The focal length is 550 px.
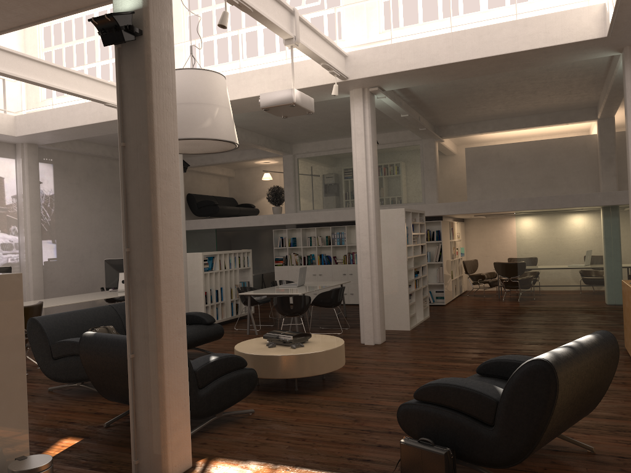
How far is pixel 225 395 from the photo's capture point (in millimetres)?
6154

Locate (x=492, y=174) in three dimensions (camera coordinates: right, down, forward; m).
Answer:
(5.28, -1.85, 16.34)

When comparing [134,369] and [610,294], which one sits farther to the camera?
[610,294]

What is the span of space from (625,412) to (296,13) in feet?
21.9

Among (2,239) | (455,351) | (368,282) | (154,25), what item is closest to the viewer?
(154,25)

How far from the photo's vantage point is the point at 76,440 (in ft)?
19.7

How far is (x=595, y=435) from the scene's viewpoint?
5.46 meters

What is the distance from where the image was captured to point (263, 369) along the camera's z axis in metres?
7.34

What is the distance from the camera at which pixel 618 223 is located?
1408 cm

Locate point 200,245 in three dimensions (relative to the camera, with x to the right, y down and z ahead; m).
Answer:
(-4.06, 0.32, 19.32)

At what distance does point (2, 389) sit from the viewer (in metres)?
4.33

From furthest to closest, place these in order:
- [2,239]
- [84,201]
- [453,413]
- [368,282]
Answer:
[84,201], [2,239], [368,282], [453,413]

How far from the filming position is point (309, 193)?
722 inches

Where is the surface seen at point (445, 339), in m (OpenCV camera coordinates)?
(2.58, 2.04, 10.87)

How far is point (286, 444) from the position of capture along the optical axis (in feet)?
18.3

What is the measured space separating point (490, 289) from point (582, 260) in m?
5.43

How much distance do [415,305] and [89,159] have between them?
11.0m

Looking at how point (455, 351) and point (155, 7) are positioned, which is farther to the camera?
point (455, 351)

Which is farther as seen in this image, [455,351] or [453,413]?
[455,351]

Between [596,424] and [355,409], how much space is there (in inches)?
103

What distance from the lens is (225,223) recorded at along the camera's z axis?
60.5ft

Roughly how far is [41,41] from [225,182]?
10145 millimetres

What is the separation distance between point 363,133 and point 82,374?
6465 mm
